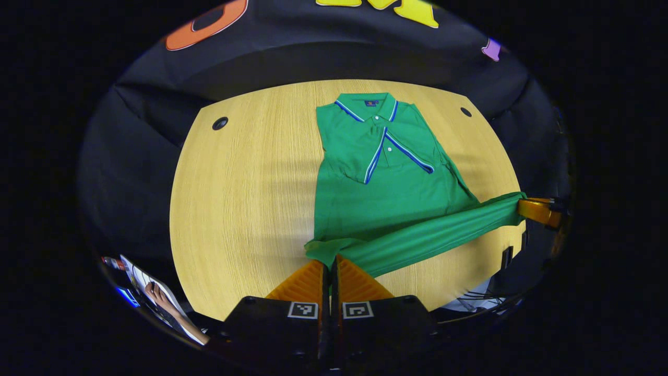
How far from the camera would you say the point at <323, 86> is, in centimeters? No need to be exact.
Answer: 35 cm, roughly.
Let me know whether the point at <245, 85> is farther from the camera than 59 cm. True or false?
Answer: false
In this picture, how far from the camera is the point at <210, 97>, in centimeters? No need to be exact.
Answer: 36 cm.
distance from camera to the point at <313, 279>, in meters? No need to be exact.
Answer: 0.10 m.
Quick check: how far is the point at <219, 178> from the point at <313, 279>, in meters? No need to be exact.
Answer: It comes to 0.29 m.
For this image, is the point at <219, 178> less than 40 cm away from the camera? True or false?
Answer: true
